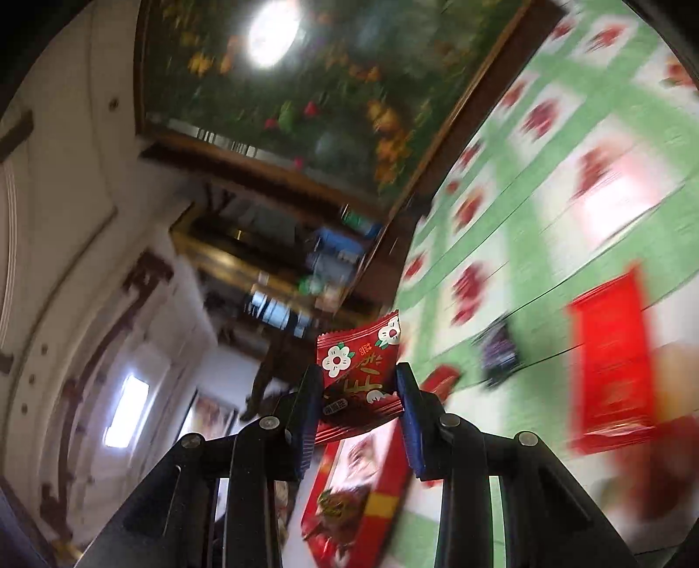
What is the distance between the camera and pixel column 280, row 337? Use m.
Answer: 0.892
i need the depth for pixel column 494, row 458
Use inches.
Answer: 2.6
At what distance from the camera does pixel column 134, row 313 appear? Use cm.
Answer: 185.5
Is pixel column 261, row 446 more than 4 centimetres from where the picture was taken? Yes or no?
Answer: Yes.
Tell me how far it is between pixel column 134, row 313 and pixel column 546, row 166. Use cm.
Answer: 280.4
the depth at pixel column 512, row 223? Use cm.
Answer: 26.5
